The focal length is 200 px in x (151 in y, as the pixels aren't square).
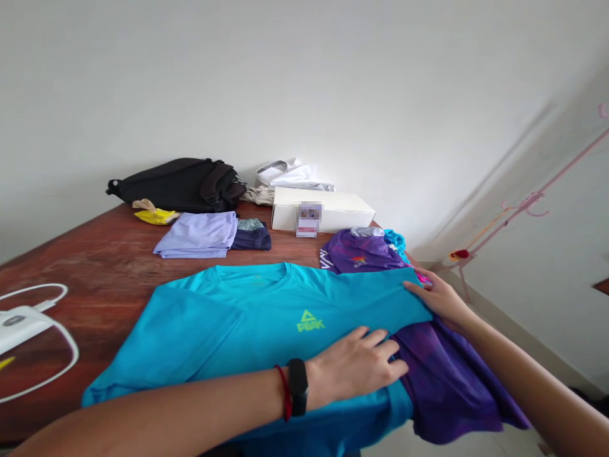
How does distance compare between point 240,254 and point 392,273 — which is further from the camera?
point 240,254

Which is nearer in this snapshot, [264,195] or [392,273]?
[392,273]

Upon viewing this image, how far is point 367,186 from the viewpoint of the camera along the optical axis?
118.2 cm

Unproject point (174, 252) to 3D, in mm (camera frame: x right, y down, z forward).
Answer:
(-326, 81, 483)

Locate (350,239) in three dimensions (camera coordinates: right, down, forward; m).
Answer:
(0.142, 0.043, 0.612)

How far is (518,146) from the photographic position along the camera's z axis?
3.346 feet

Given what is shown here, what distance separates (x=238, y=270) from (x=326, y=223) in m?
0.333

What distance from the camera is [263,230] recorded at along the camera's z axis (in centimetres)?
62.2

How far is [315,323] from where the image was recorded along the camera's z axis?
37.5 cm

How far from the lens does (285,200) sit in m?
0.628

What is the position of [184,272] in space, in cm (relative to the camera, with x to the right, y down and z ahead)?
(-27.7, 13.3, 44.6)

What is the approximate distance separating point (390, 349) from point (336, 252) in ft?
1.033

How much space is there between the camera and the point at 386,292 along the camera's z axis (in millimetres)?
426

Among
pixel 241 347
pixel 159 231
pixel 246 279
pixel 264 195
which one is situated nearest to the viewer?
pixel 241 347

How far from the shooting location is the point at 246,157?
102.0 centimetres

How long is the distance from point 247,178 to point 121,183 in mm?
525

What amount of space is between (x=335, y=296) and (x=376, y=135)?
1.068 metres

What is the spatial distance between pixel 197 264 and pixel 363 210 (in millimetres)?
534

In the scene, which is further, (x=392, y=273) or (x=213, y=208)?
(x=213, y=208)

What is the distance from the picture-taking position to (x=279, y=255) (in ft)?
1.783

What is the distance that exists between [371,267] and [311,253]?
16.7 centimetres

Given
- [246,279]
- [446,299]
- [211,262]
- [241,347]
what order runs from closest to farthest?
[241,347] → [446,299] → [246,279] → [211,262]

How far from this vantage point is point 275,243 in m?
0.603
